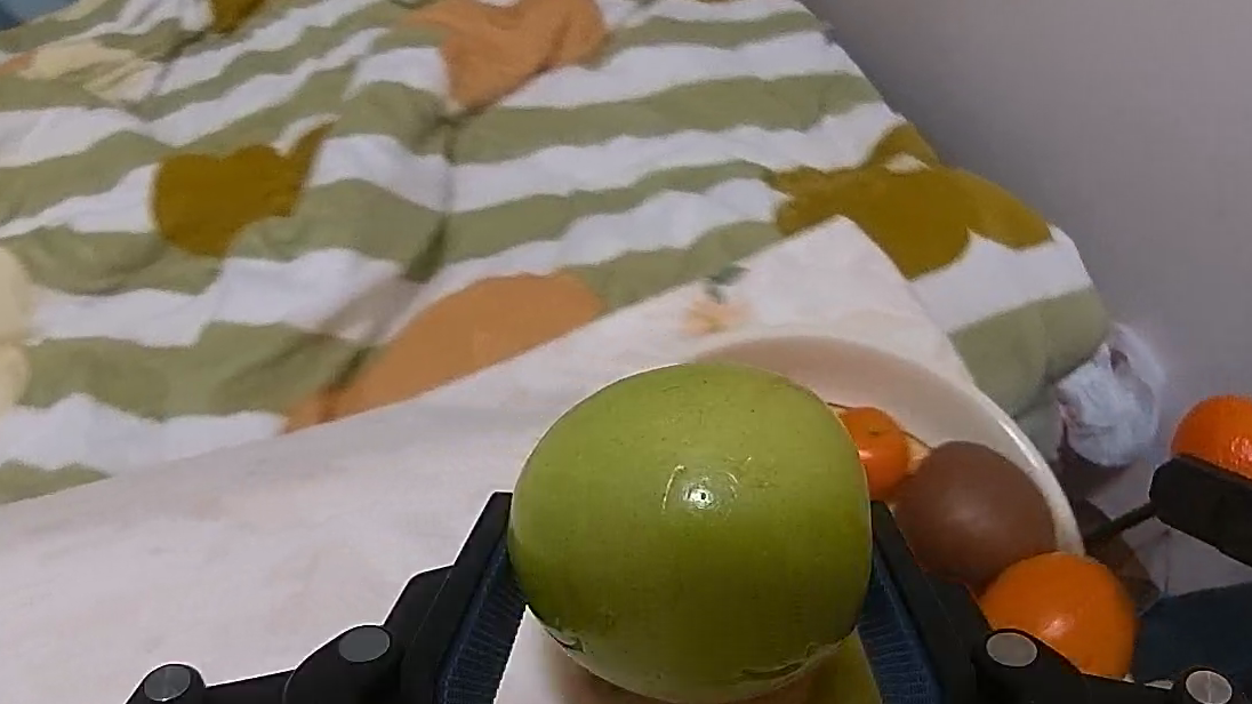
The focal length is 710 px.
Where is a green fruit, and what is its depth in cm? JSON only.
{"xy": [692, 537], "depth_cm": 8.2}
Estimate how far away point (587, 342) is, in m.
0.31
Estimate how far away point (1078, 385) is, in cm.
67.0
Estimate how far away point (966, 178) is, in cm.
54.1
